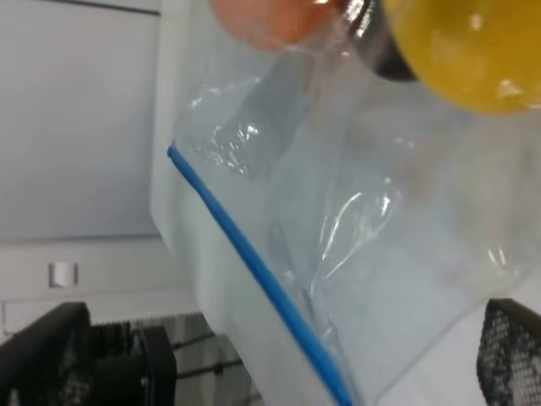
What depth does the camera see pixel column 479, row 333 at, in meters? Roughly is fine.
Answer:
Looks like 0.22 m.
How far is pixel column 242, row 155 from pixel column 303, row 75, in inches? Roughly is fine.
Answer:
Straight line: 5 in.
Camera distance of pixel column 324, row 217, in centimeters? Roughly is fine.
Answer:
Pixel column 324, row 217 sits about 34 cm away.
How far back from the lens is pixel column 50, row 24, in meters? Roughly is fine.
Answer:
Estimated at 0.73 m.
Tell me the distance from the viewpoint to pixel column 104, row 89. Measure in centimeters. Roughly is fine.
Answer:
It's 80 cm away.
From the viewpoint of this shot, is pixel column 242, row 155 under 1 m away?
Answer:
Yes.
